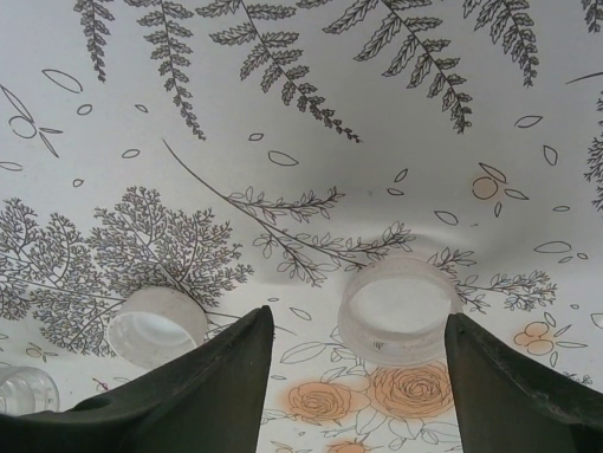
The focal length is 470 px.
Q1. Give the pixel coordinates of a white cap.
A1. (397, 309)

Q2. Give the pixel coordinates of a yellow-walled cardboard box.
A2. I can't spot any yellow-walled cardboard box.

